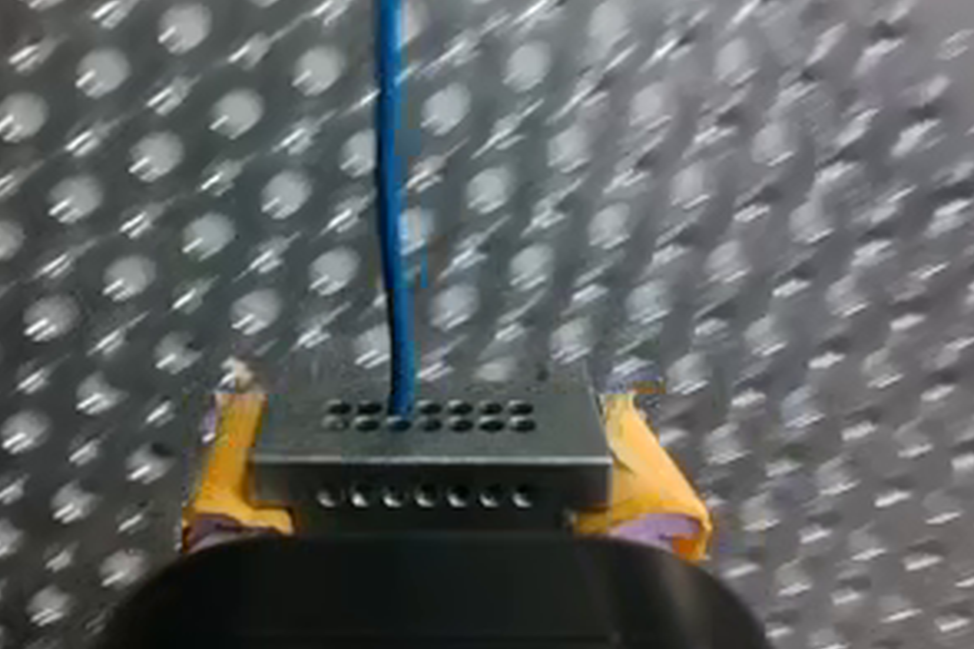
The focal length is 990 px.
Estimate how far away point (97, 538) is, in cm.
23.3
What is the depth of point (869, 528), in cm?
24.0
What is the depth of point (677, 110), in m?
0.215
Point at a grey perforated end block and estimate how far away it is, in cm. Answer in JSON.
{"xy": [491, 461], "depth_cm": 11.1}
